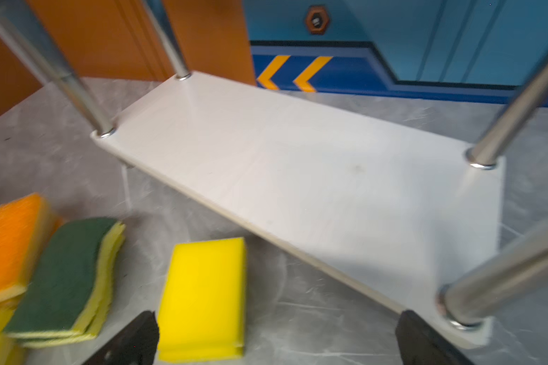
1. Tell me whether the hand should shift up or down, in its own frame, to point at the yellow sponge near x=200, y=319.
In the gripper's own frame, the vertical direction toward the yellow sponge near x=200, y=319 is down.
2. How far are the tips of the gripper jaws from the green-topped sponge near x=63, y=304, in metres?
That's about 0.241 m.
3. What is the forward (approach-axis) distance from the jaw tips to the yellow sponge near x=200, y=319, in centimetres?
6.8 cm along the approach axis.
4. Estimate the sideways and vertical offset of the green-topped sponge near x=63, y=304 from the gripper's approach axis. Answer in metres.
The in-plane displacement from the gripper axis to the green-topped sponge near x=63, y=304 amounts to 0.198 m left and 0.103 m down.
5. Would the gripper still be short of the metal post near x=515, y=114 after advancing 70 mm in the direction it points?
Yes
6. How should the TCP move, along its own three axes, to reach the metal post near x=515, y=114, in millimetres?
The TCP reaches the metal post near x=515, y=114 after a tool-frame translation of 205 mm right, 48 mm up and 146 mm forward.
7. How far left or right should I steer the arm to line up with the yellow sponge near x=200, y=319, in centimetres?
6.4 cm left.
